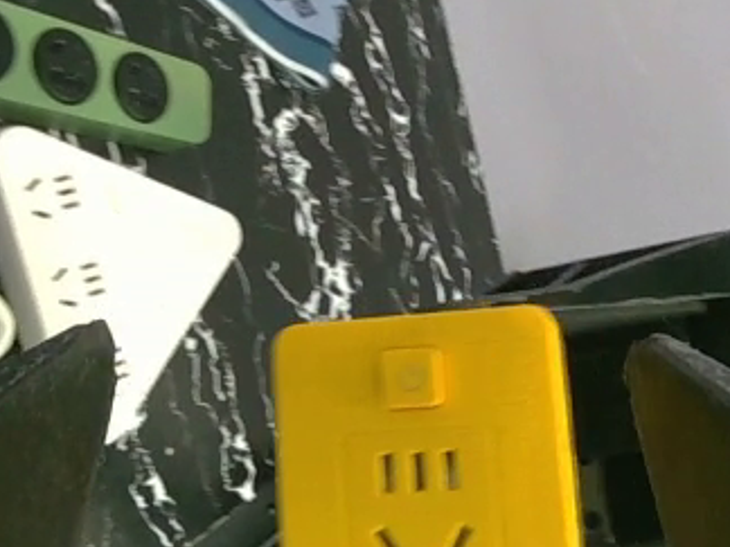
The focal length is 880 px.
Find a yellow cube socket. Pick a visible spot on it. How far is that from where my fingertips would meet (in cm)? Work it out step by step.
Where the fingertips would meet: pixel (374, 336), depth ≈ 14.9 cm
Yellow cube socket: pixel (424, 426), depth ≈ 17.4 cm
Forward = object depth - fingertip depth = 17.4 - 14.9 = 2.5 cm
Right of the fingertips ≈ 1.0 cm
Down from the fingertips ≈ 2.1 cm
Distance = √(forward² + right² + down²) = √(2.5² + 1.0² + 2.1²) = 3.4 cm
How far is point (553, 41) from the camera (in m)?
0.791
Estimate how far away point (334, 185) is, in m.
0.624
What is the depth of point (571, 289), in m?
0.230
